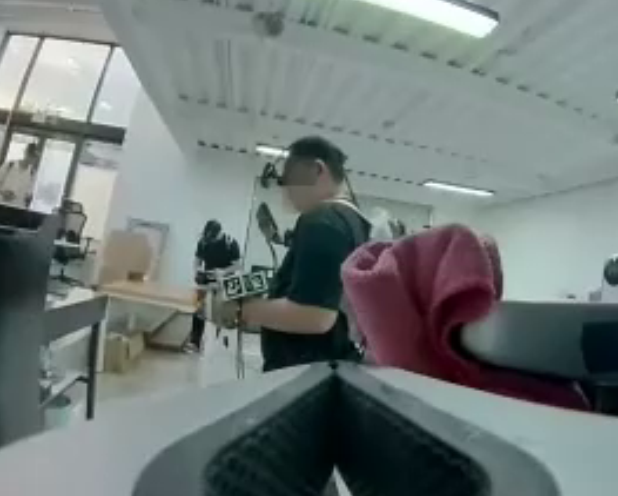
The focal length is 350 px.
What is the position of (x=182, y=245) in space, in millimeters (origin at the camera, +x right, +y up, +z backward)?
(-2027, 7, -5542)

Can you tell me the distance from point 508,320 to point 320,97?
3.772 meters

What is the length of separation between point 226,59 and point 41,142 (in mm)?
4662

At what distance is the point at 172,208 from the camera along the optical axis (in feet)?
18.124

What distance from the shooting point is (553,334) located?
4.64 inches

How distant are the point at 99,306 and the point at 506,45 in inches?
126.31

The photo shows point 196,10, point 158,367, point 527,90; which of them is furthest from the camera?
point 158,367

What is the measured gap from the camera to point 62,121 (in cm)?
536.1

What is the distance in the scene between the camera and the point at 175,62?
3106 mm

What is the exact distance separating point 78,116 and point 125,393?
5229 millimetres

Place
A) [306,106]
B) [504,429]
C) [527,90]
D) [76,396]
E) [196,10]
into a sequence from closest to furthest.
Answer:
[504,429] → [76,396] → [196,10] → [527,90] → [306,106]

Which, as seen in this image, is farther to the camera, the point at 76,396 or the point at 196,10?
the point at 196,10

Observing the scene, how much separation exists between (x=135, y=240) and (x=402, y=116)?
4.307m

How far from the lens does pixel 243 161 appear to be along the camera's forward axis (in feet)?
18.829

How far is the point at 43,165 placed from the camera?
5.360 m

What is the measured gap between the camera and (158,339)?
386.4 centimetres

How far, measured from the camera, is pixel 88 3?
453.5cm

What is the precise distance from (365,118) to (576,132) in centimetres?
230.5

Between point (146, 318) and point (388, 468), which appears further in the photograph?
point (146, 318)

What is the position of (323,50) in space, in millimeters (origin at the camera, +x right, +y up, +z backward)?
(95, 1459, -2358)

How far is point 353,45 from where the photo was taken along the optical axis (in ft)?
7.843

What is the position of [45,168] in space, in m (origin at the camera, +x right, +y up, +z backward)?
(-4.666, 1.257, -5.374)

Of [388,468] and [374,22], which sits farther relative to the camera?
[374,22]
